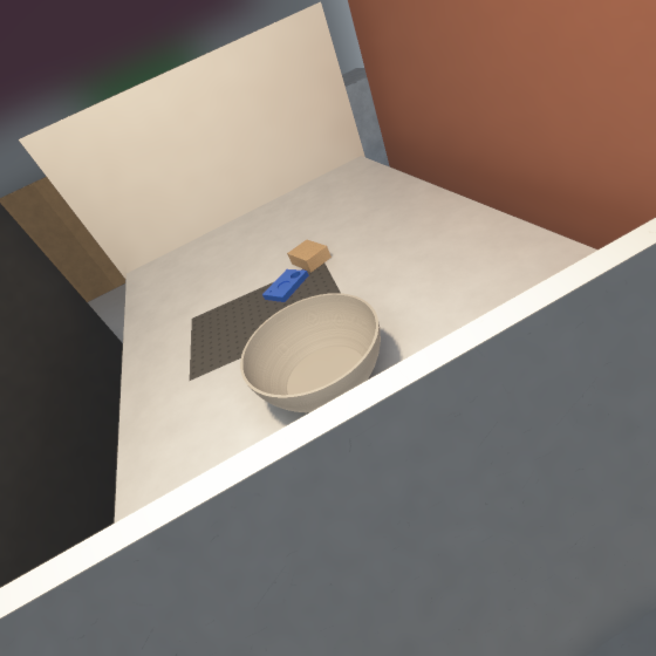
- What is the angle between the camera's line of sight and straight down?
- 53 deg
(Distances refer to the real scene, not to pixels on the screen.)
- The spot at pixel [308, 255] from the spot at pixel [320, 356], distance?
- 28.4cm
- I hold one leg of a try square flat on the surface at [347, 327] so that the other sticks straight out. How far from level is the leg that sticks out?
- 32 deg
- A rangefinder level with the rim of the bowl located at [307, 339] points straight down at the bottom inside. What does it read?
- 7.5cm
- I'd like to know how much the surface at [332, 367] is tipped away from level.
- 0 deg
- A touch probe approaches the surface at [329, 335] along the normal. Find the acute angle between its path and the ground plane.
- 37 deg
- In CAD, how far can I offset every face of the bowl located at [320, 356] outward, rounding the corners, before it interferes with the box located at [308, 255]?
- 21.8cm
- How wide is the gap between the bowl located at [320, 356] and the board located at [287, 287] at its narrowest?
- 15.7cm
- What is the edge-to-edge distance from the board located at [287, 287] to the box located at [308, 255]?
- 1.0cm
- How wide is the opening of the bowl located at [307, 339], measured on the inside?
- 19.2cm
